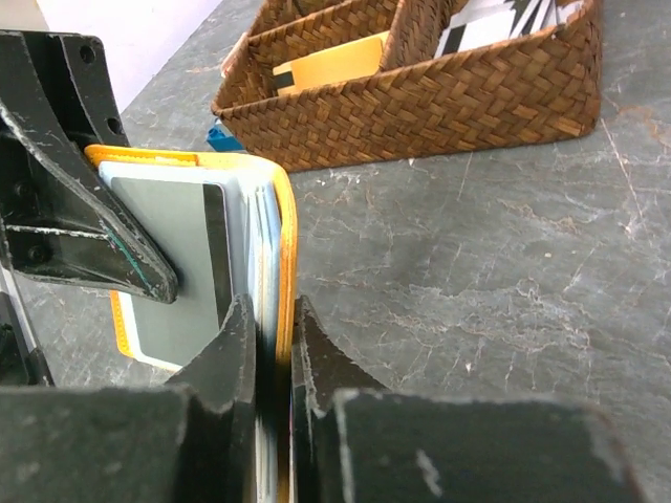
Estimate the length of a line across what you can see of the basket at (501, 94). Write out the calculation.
Actual span ≈ 26.7 cm
Edge pixels: (221, 85), (599, 85)
Span in the image = 599 - 221 = 378 px
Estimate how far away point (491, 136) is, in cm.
28.8
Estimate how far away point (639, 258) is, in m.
0.221
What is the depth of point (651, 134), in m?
0.250
